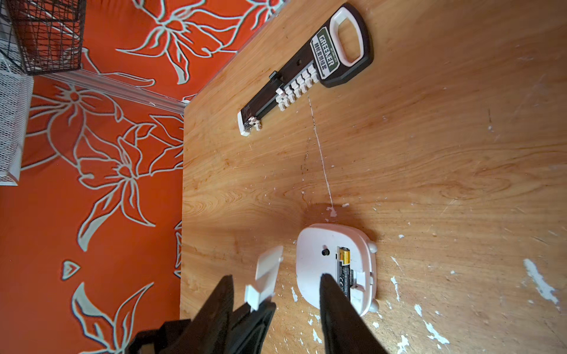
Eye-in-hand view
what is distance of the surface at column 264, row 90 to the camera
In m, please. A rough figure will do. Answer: 0.38 meters
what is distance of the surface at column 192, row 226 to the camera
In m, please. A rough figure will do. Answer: 0.61 meters
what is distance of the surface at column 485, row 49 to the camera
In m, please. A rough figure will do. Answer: 0.18 meters
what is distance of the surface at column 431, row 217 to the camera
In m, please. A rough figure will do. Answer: 0.20 meters
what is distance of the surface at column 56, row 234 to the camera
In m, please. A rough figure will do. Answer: 0.50 meters
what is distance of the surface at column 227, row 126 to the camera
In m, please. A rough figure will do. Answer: 0.51 meters
